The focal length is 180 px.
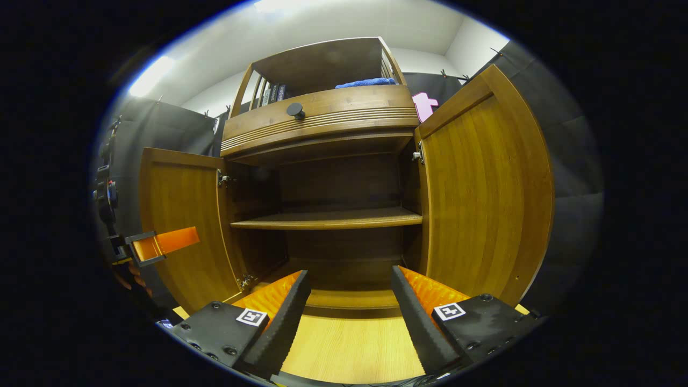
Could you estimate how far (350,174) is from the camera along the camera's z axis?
0.923 feet

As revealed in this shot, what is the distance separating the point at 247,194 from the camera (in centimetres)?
20.5

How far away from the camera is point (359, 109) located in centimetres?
13.0

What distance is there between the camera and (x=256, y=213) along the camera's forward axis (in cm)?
22.2

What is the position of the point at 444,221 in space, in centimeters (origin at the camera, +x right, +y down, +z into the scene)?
(6.2, 1.7, 9.5)

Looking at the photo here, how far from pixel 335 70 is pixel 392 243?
14.51 inches

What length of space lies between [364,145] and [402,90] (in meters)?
0.076

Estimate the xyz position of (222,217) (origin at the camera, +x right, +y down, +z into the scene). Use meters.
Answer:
(-0.135, 0.025, 0.155)

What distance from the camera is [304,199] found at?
292 mm

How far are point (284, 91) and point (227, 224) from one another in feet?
0.782

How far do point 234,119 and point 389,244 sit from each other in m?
0.314

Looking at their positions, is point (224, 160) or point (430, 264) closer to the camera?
point (430, 264)

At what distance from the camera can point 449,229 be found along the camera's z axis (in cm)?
8.8

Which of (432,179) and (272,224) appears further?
(272,224)

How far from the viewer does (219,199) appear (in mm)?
151

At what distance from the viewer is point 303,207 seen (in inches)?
11.52

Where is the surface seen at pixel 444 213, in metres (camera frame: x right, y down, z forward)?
(0.061, 0.011, 0.094)

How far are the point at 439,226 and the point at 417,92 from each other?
15.39 inches

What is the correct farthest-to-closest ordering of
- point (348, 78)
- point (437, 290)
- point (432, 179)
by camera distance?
point (348, 78) > point (432, 179) > point (437, 290)

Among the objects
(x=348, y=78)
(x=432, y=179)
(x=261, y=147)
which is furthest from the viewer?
(x=348, y=78)

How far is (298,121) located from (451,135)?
0.414ft

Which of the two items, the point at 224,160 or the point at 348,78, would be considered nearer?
the point at 224,160

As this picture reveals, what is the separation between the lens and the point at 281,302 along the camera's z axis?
66mm
